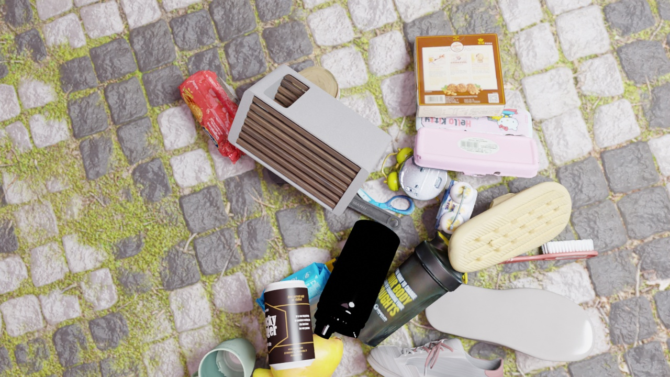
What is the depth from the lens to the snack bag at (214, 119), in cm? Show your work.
Edge pixels: (189, 76), (244, 154)
Physical size across the view ≈ 17.2 cm
Size in the image = √((244 - 189)² + (154 - 76)²) = 95 px
Focal length ≈ 480 px
Distance = focal length · physical size / size in the image = 480 · 17.2 / 95 = 86.9 cm
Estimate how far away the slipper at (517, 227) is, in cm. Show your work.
Edge pixels: (448, 251), (571, 200)
Physical size across the view ≈ 22.2 cm
Size in the image = √((571 - 448)² + (251 - 200)²) = 133 px
Distance = focal length · physical size / size in the image = 480 · 22.2 / 133 = 80.1 cm
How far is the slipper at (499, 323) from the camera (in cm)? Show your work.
Edge pixels: (429, 305), (591, 349)
Physical size across the view ≈ 28.8 cm
Size in the image = √((591 - 429)² + (349 - 305)²) = 168 px
Distance = focal length · physical size / size in the image = 480 · 28.8 / 168 = 82.3 cm
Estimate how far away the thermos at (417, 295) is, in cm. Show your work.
Edge pixels: (358, 339), (455, 270)
Physical size across the view ≈ 20.3 cm
Size in the image = √((455 - 358)² + (339 - 270)²) = 119 px
Distance = focal length · physical size / size in the image = 480 · 20.3 / 119 = 81.9 cm
